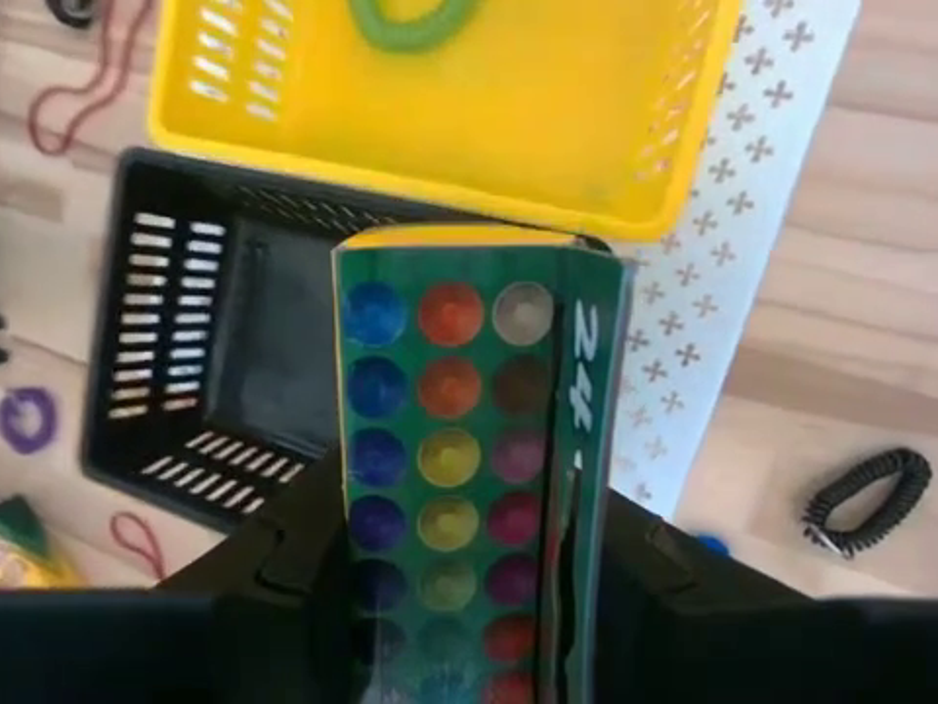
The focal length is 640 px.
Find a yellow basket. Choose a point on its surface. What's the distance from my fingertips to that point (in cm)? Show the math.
Where the fingertips would meet: pixel (449, 466), depth: about 10.9 cm
Yellow basket: pixel (532, 126), depth: about 21.0 cm
Forward = object depth - fingertip depth = 21.0 - 10.9 = 10.1 cm
Right of the fingertips: about 3.8 cm
Down from the fingertips: about -9.6 cm
Straight-line distance = sqrt(forward^2 + right^2 + down^2) = sqrt(10.1^2 + 3.8^2 + (-9.6)^2) = 14.4 cm
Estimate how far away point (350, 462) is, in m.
0.08
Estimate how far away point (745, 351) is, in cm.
31.6
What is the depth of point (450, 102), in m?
0.22
